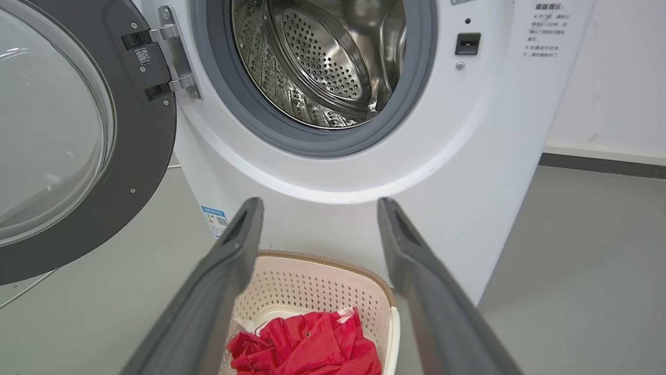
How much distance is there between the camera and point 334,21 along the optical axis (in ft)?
2.336

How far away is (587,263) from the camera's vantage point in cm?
65.2

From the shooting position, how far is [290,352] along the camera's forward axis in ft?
1.604

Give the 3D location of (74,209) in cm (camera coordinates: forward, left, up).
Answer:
(39.6, 38.0, -3.2)

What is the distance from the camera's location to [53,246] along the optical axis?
39.9cm

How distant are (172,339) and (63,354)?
31.71 inches

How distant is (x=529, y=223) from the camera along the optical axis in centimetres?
75.8

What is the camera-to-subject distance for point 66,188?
15.13 inches

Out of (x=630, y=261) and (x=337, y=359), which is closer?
(x=337, y=359)

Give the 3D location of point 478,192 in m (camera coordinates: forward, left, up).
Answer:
(0.403, -0.194, -0.007)

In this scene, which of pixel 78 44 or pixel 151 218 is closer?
pixel 78 44

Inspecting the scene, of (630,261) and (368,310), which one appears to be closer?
(368,310)

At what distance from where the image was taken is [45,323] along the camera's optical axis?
0.618 m

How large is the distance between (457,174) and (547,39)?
172 mm

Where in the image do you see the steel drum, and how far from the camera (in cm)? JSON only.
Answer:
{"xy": [323, 51], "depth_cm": 76.0}

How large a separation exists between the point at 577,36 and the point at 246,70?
0.456 metres

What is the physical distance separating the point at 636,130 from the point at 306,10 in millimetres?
933

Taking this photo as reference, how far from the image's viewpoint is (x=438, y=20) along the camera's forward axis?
0.318m
